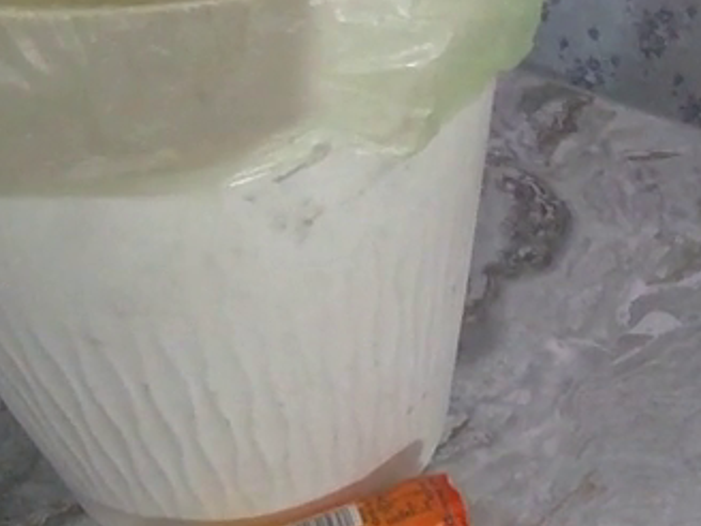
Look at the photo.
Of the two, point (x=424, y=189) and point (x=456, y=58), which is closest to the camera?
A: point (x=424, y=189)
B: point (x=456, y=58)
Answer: B: point (x=456, y=58)
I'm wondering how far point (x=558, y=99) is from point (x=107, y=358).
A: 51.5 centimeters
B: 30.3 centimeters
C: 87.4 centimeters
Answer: A: 51.5 centimeters
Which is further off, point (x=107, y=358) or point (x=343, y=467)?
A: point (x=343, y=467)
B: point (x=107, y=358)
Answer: A: point (x=343, y=467)
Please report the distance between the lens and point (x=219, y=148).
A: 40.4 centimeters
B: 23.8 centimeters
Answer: B: 23.8 centimeters
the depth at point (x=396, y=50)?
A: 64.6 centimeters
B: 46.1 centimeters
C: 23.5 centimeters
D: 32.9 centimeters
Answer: C: 23.5 centimeters
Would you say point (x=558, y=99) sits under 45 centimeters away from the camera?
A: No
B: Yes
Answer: A: No
